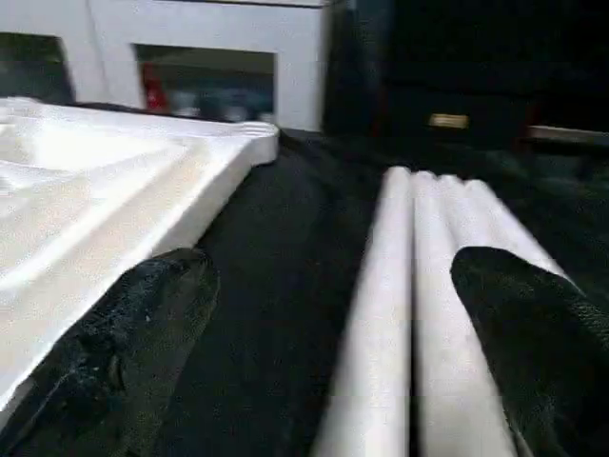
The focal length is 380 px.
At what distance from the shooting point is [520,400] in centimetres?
7.1

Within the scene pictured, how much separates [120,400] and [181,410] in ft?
0.556

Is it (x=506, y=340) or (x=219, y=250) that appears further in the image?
(x=219, y=250)

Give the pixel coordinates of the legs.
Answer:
[419,276]

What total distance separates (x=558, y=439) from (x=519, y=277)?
0.029 m

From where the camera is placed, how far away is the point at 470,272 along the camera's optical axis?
8.7 cm

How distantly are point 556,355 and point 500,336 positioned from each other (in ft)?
0.041

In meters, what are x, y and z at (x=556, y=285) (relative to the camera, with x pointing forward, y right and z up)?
(0.070, 0.047, -0.010)

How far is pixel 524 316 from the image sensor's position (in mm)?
71

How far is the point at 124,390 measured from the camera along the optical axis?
2.64 inches

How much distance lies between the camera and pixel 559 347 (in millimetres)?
64

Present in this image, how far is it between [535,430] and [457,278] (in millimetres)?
35

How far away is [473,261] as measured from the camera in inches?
3.44

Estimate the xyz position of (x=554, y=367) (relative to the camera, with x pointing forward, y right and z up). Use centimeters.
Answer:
(6.5, 4.3, -2.4)

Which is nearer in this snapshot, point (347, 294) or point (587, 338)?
point (587, 338)

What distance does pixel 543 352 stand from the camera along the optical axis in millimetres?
67

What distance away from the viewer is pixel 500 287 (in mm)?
77

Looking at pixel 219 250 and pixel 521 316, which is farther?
pixel 219 250
